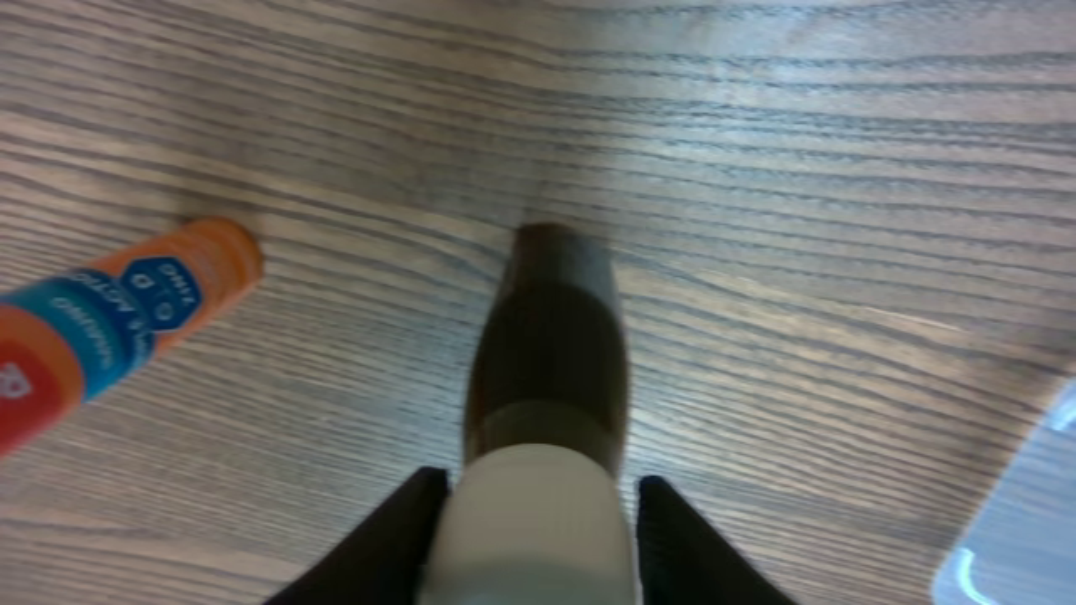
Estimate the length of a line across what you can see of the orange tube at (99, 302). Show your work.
Physical span ≈ 2.5 cm
Endpoints: (77, 268), (141, 366)
Span in the image = √((141 − 77)² + (366 − 268)²) = 117 px
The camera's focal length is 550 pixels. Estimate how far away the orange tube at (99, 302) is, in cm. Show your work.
Distance = focal length × physical span / span in the image = 550 × 2.5 / 117 = 11.8 cm
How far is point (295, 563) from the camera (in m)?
0.22
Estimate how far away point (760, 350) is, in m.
0.17
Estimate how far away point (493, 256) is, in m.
0.17
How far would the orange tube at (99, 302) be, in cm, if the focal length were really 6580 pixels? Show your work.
Distance = focal length × physical span / span in the image = 6580 × 2.5 / 117 = 140.6 cm
